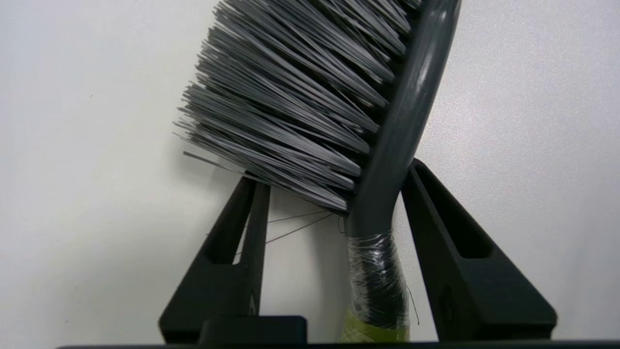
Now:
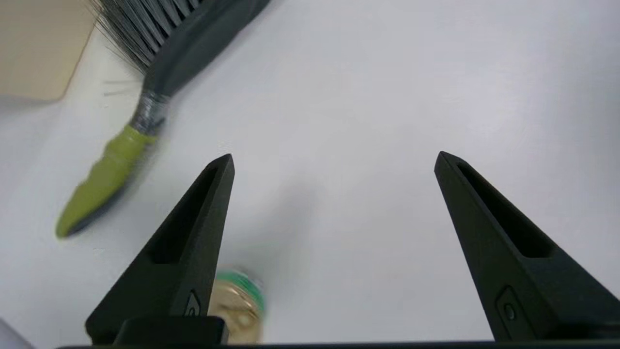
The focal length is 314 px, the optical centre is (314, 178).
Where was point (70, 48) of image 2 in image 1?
out of view
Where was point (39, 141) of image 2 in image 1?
out of view
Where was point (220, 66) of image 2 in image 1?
out of view
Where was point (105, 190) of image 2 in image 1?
out of view
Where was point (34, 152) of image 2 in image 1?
out of view
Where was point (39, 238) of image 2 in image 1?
out of view
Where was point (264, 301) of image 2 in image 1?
out of view
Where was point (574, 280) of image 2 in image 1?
on the gripper
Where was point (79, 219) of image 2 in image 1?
out of view
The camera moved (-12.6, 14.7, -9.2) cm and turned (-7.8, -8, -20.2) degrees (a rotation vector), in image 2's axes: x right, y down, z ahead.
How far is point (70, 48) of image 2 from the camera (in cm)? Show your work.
Same point in image 1: out of view, so can't triangulate
Depth by eye ≈ 25.2 cm
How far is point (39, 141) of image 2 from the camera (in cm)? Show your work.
Same point in image 1: out of view, so can't triangulate
Depth by eye ≈ 27.9 cm
